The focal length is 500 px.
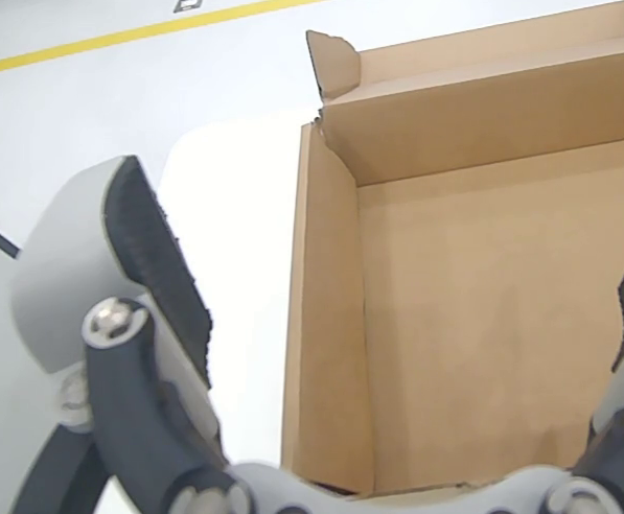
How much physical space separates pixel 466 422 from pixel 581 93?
8.45 inches

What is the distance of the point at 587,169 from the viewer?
308 millimetres

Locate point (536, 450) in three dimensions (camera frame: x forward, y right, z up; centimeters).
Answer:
(23.6, 10.6, -9.3)

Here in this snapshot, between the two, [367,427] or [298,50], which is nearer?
[367,427]

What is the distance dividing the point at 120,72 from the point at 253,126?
1821mm

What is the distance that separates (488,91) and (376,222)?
0.114m

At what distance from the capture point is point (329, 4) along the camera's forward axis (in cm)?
185.9

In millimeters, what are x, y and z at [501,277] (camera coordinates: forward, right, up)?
(289, 112, -13)

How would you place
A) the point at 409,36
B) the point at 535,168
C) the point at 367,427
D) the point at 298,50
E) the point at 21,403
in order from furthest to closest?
the point at 298,50, the point at 409,36, the point at 21,403, the point at 535,168, the point at 367,427

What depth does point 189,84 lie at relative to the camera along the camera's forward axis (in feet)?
5.980

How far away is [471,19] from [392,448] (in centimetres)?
166.5

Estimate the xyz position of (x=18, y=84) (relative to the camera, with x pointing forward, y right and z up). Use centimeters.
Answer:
(218.9, -123.4, 72.5)

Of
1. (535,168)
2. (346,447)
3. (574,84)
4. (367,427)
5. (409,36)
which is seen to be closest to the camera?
(346,447)

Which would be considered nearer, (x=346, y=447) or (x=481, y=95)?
(x=346, y=447)

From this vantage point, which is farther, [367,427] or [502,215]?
[502,215]

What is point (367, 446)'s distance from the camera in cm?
25.6

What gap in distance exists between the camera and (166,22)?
2.142m

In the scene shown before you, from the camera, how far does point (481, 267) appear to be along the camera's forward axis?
0.971 ft

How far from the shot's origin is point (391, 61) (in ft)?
1.715

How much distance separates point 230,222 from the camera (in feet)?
1.277

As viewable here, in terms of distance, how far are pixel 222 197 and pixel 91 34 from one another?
7.458ft

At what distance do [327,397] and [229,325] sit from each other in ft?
0.395

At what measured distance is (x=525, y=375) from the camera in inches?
10.05
